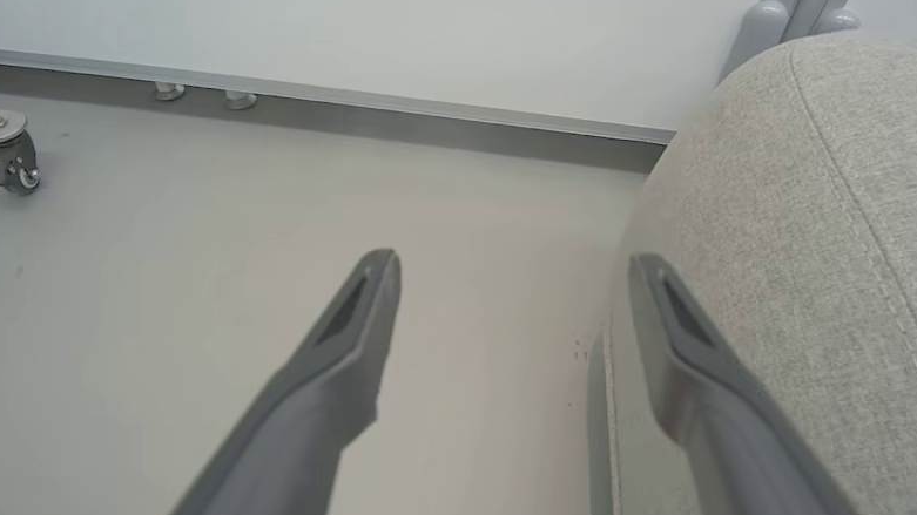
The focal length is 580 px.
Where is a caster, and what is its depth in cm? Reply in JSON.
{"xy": [9, 168], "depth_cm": 61.5}
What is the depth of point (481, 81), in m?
0.654
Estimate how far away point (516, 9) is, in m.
0.589
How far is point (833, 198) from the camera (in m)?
0.218
